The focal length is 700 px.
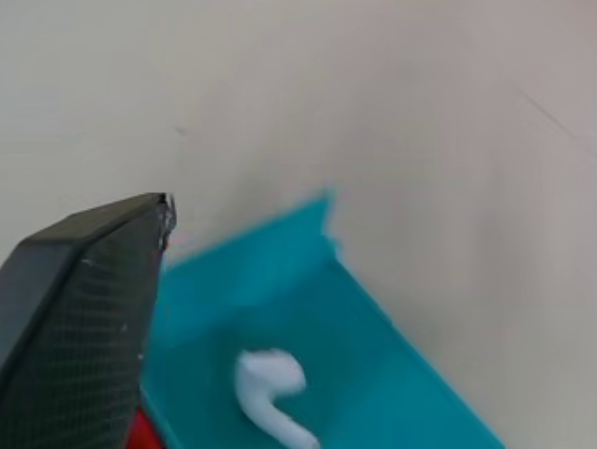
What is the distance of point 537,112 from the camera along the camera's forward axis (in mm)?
306

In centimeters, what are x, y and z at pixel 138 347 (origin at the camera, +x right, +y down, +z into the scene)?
(-1.9, 1.5, 9.0)

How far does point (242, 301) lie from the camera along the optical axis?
0.211 m

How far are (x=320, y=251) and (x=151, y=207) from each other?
0.122 metres

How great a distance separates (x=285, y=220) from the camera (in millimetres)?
200

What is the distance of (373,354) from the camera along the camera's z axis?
0.674 feet

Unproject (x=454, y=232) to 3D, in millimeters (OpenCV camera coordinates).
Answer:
(57, 3, 251)

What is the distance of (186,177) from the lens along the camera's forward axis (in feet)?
0.849

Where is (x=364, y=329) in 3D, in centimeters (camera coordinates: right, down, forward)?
(2.0, 3.1, 21.0)

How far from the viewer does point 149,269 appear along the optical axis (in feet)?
0.315

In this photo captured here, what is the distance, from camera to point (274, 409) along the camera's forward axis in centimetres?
18.5

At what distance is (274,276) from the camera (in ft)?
0.695

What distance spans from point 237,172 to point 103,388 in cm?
18.7

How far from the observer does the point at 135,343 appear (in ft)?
0.293
